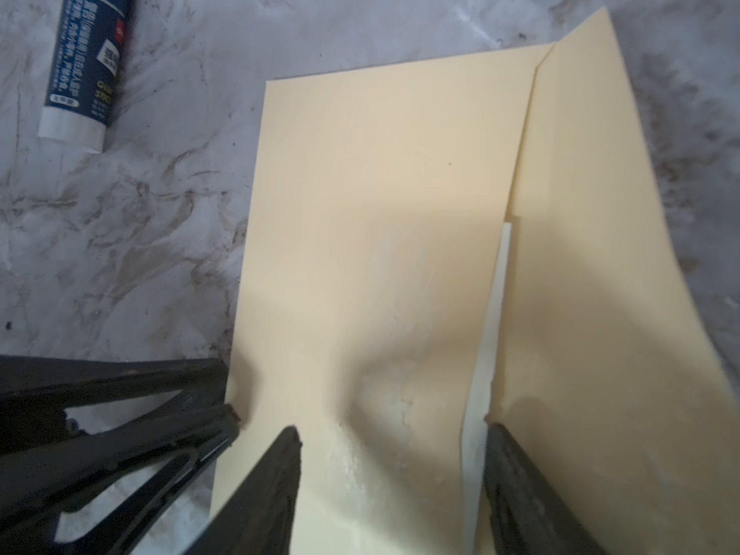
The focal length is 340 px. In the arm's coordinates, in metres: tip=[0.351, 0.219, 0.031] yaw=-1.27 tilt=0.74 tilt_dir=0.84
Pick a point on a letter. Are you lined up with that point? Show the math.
Letter: pixel (478, 399)
Going straight down, the gripper lands at: (406, 428)
Gap right in the picture ≈ 0.022 m
Gap up in the picture ≈ 0.010 m
Picture right, in the arm's axes = (cos(yaw), sin(yaw)) = (cos(-1.27), sin(-1.27)) = (0.296, -0.955)
Picture up, in the arm's axes = (-sin(yaw), cos(yaw)) = (0.955, 0.296)
Move = gap right × picture right + gap up × picture up = 0.022 × (0.296, -0.955) + 0.010 × (0.955, 0.296) = (0.016, -0.018) m
Goal = tip + move = (0.351, 0.219) + (0.016, -0.018) = (0.367, 0.201) m
Distance to move = √(0.016² + (-0.018)²) = 0.024 m
Lined up (within 0.02 m)? 0.024 ≥ 0.02, so no
